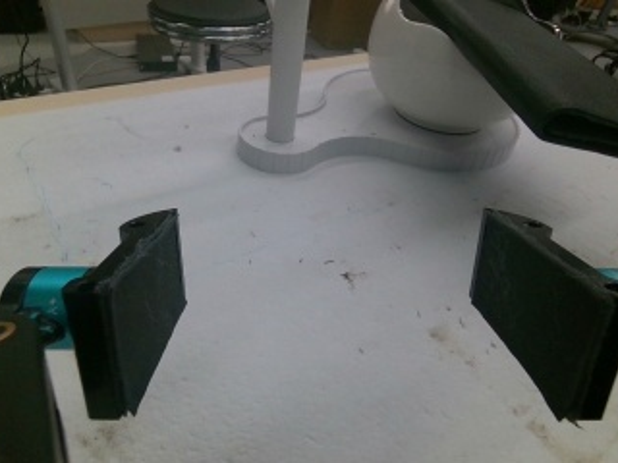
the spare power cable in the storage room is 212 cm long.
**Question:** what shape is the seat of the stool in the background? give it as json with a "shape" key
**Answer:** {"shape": "round"}

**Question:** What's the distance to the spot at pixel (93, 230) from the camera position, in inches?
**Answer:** The depth is 8.7 in.

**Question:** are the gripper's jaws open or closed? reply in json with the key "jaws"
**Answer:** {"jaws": "open"}

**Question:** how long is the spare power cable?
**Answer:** 212 cm

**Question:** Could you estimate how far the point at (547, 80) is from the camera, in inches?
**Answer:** The depth is 8.6 in.

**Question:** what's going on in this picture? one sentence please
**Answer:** a gripper with two dark flat pads is held over a scuffed white tabletop, with a white post and a rounded white object on a wavy-edged base behind it.

